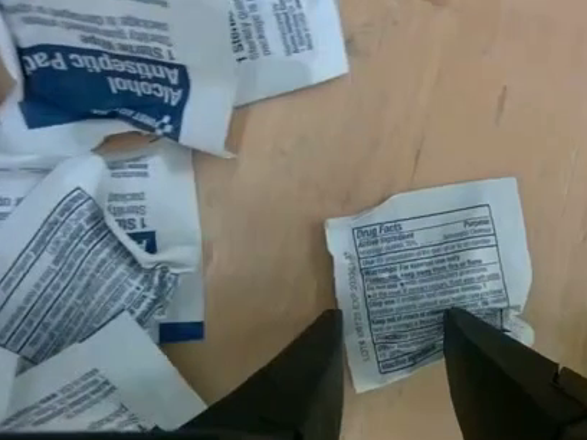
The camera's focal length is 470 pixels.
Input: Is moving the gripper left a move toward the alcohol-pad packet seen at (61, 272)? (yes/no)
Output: yes
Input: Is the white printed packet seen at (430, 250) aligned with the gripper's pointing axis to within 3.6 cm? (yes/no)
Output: yes
